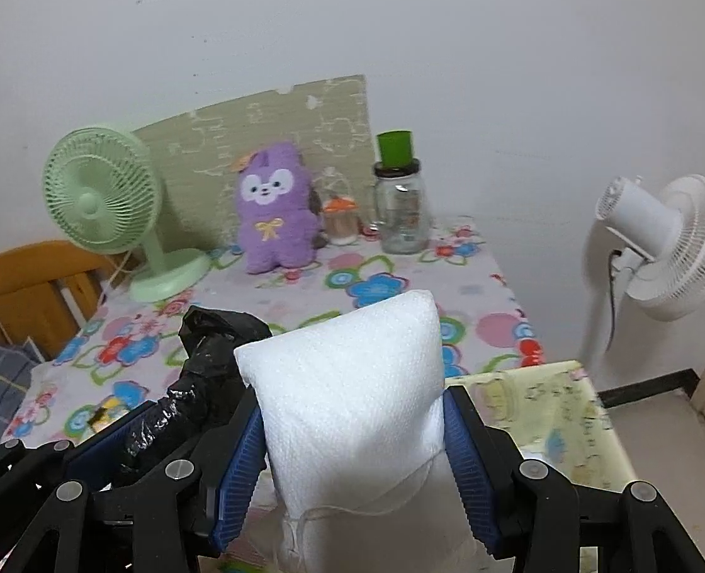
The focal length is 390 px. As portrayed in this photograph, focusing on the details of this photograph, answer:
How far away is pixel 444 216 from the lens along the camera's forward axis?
708 mm

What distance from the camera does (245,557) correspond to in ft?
0.775

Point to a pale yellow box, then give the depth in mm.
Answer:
(568, 419), 225 mm

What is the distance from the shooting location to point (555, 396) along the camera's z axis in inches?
9.44

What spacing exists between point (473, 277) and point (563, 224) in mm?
350

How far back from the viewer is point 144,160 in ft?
1.586

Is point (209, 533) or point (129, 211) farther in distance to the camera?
point (129, 211)

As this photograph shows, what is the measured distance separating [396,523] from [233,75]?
0.701m

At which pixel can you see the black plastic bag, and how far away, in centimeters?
(209, 369), 13.2 centimeters

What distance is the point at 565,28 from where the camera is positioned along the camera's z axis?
1.664 feet

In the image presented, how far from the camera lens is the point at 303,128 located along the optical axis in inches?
25.47

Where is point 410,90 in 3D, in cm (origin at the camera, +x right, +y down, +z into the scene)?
(9.8, -33.7, 60.4)

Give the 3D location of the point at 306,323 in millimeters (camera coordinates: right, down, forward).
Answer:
(-59, 48, 490)

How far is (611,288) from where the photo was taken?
608mm

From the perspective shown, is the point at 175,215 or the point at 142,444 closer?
the point at 142,444

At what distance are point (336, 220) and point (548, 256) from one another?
1.504 feet

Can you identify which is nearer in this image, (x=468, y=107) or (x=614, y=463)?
(x=614, y=463)

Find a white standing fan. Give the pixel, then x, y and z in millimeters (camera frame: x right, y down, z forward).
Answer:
(668, 242), at (547, -80, 505)

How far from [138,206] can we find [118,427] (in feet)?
1.593

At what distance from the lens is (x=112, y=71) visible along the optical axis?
569mm
